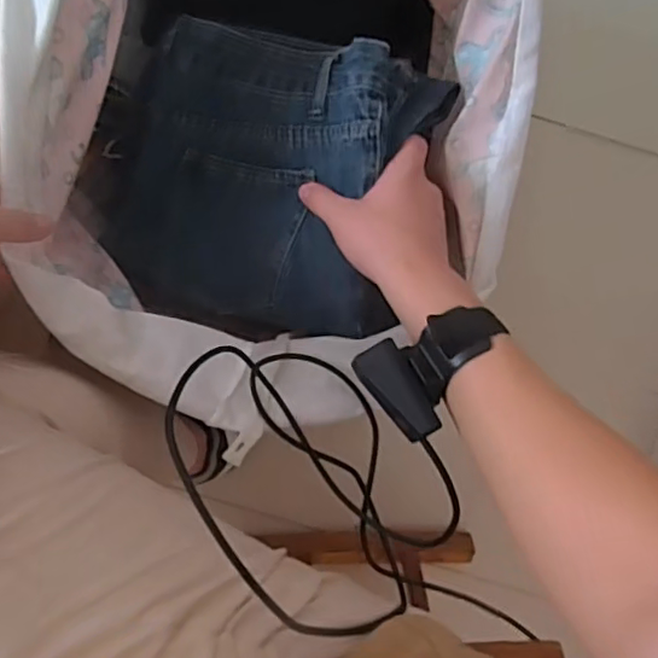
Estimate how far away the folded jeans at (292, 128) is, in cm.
60.1
